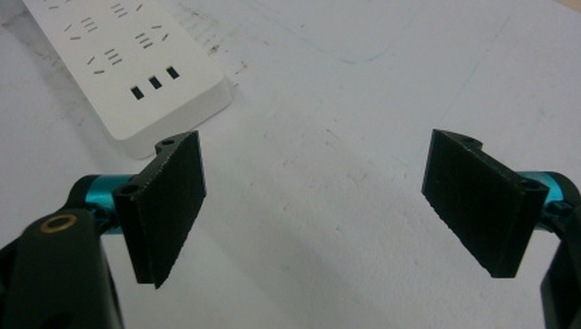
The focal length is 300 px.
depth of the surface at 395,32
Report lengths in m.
Estimated at 0.272 m.
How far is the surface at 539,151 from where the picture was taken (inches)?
Somewhere near 8.8 in.
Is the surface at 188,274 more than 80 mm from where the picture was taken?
Yes
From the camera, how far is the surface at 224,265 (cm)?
18.7 cm or so.
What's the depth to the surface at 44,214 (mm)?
I'd say 198 mm.
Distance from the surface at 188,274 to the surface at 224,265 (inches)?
approx 0.9 in
